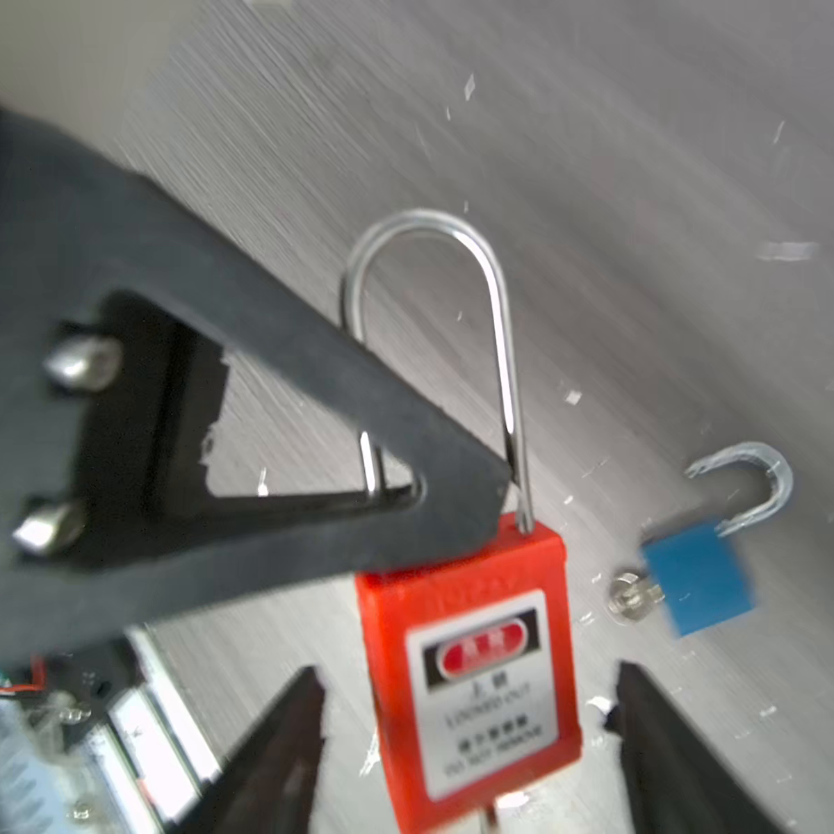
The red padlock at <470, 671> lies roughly 12 mm from the fingertips.
